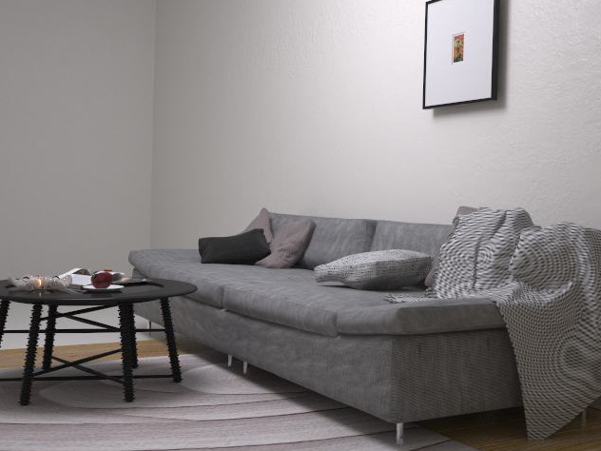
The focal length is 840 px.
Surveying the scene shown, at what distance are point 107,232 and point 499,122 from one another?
17.9ft

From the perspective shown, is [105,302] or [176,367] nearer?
[105,302]

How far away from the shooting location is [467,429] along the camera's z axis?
3.11m

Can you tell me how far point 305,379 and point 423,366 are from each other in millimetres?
628

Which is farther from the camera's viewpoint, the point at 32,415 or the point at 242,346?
the point at 242,346

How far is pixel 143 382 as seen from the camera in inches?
150

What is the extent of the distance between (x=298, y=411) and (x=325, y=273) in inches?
27.2

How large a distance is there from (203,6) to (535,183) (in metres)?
4.60

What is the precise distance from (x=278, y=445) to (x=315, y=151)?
309 centimetres

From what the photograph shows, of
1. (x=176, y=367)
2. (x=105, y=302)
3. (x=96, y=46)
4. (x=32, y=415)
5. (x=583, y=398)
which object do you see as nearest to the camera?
(x=583, y=398)

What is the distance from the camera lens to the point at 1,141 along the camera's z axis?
814cm

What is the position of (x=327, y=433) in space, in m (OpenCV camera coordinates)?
(0.10, 0.74, 3.01)

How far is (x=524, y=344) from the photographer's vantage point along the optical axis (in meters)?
2.96

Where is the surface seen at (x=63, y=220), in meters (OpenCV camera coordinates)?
(-2.29, -0.05, 8.42)

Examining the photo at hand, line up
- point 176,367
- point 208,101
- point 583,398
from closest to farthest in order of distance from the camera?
1. point 583,398
2. point 176,367
3. point 208,101

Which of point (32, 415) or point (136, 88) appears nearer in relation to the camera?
point (32, 415)

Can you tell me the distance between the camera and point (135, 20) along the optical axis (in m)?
8.66

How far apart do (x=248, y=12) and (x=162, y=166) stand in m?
2.34

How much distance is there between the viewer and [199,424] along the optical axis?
3.13 meters

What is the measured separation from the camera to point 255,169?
6.54 metres

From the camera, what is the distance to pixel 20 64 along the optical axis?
8188mm

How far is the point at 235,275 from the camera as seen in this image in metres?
4.38

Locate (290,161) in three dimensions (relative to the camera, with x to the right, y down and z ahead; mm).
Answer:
(-68, -457, 6013)
